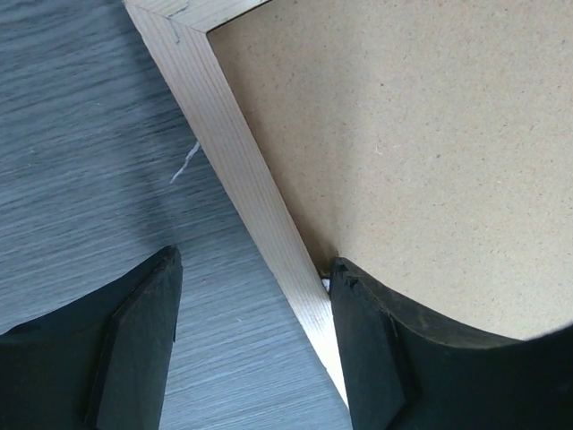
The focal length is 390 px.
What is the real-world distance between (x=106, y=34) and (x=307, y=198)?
8.6cm

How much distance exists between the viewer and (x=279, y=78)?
125 millimetres

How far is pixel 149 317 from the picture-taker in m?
0.10

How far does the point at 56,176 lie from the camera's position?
12.7cm

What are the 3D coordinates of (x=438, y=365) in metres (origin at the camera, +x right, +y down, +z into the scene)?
(0.023, 0.022, 0.059)

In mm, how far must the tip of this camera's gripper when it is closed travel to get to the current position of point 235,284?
20

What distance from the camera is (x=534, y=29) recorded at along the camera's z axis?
13.4 centimetres

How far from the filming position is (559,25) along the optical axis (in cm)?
13.5

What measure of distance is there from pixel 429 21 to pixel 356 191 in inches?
2.43

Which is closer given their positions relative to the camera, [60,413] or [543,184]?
[60,413]

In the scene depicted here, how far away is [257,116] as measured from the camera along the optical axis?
13.0cm

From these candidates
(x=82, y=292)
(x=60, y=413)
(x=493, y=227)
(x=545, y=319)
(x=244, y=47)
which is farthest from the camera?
(x=545, y=319)

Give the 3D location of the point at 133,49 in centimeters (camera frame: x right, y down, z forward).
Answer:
(-4.6, -5.0, 11.4)

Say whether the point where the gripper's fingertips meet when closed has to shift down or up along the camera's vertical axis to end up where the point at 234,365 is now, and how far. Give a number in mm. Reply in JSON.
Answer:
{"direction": "down", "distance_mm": 54}

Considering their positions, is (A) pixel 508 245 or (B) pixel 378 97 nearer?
(B) pixel 378 97

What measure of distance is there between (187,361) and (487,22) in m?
0.18

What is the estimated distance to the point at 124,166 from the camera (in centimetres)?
13.0

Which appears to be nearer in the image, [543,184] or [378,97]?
[378,97]

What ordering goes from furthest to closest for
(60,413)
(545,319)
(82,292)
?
(545,319) → (82,292) → (60,413)

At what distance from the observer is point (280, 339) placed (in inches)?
7.22

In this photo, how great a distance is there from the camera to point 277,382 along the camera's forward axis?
0.648 ft

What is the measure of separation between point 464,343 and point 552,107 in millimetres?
126

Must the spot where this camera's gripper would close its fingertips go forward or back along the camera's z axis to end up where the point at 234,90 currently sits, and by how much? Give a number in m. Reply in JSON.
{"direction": "back", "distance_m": 0.024}

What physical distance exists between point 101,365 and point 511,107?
0.16m

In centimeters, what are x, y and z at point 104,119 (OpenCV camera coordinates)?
(-5.9, -3.1, 12.1)

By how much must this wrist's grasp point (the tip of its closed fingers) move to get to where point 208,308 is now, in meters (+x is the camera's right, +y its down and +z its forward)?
(-0.022, 0.022, 0.018)

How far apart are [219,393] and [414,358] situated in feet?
0.50
